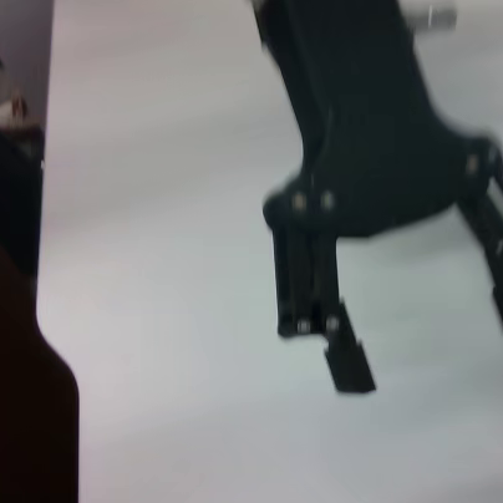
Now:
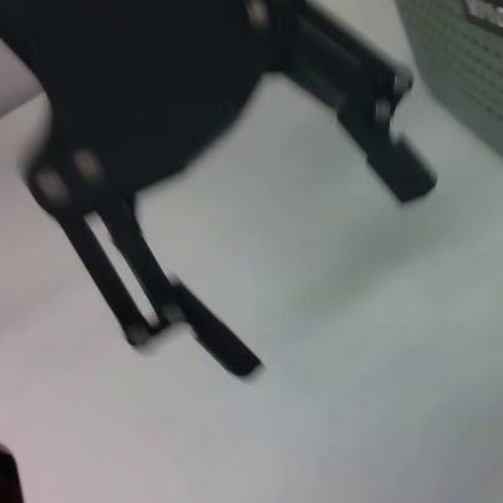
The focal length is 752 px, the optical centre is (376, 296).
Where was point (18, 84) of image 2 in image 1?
out of view
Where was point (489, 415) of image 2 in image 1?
out of view
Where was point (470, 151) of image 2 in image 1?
out of view
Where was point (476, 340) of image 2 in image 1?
out of view
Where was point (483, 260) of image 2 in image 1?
out of view
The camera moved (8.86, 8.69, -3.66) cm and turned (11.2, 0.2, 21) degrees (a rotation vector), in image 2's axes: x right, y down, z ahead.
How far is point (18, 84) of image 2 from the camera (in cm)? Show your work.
In image 1: out of view, so can't triangulate
Depth ≈ 73.2 cm
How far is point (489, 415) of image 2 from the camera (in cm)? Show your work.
In image 1: out of view, so can't triangulate
Depth ≈ 33.2 cm
